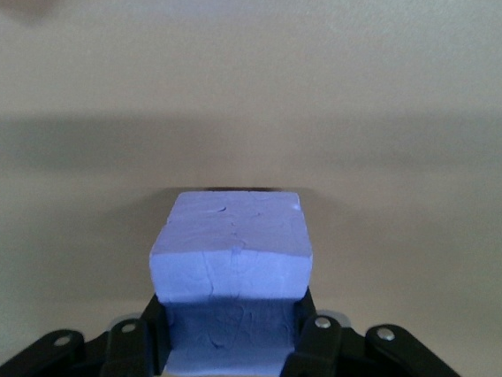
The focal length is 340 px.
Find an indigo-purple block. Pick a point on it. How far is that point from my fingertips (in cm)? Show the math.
Where the fingertips would meet: pixel (235, 290), depth ≈ 16.4 cm
Indigo-purple block: pixel (231, 259), depth ≈ 12.0 cm
Forward = object depth − fingertip depth = 12.0 − 16.4 = -4.4 cm
Right of the fingertips ≈ 0.1 cm
Down from the fingertips ≈ -2.7 cm
Straight-line distance = √(forward² + right² + down²) = √((-4.4)² + 0.1² + (-2.7)²) = 5.2 cm
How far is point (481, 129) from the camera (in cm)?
18.6
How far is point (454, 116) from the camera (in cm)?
18.3
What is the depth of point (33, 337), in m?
0.225
